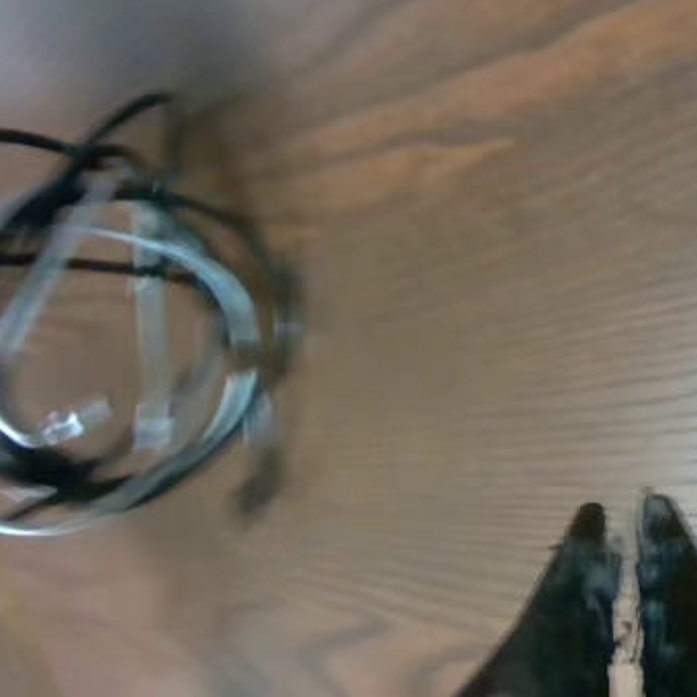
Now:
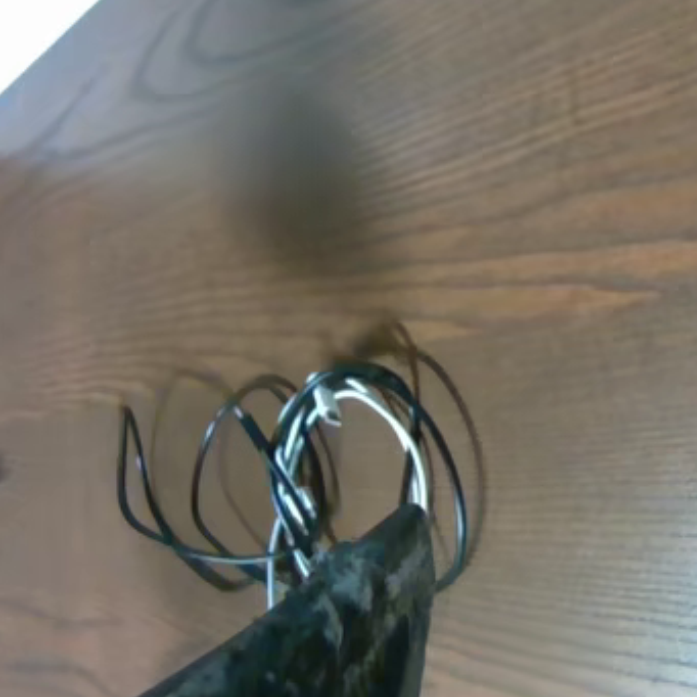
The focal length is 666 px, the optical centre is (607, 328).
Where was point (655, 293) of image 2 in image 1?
[510, 137]
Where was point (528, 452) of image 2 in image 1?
[414, 372]
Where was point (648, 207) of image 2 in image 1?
[477, 8]
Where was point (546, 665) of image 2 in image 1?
[492, 605]
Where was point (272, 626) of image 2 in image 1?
on the gripper
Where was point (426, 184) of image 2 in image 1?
[211, 40]
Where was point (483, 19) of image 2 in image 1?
out of view
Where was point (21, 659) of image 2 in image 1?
[47, 616]
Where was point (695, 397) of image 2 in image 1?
[589, 275]
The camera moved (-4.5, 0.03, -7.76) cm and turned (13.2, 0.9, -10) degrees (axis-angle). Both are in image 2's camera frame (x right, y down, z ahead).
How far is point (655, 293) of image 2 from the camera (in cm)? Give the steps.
Same point in image 1: (510, 137)
Lens distortion: small
Without the rotation = (510, 137) rotated by (-13.2, -0.9, 10) degrees = (524, 280)
Shift in x = 524 - 655 = -131 px
Pixels from centre = 524 - 607 = -83 px
Depth = (focal length × move right - pixels from centre × move ahead) / shift = (666 × (-4.5) - (-83) × (-7.76)) / (-131) = (-2997 - 644.08) / (-131) = -3641.08 / (-131) = 27.8 cm
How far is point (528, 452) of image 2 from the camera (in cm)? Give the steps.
Same point in image 1: (414, 372)
Lens distortion: small
Without the rotation = (414, 372) rotated by (-13.2, -0.9, 10) degrees = (377, 494)
Shift in x = 377 - 528 = -151 px
Pixels from centre = 377 - 607 = -230 px
Depth = (focal length × move right - pixels from centre × move ahead) / shift = (666 × (-4.5) - (-230) × (-7.76)) / (-151) = (-2997 - 1784.8) / (-151) = -4781.8 / (-151) = 31.7 cm
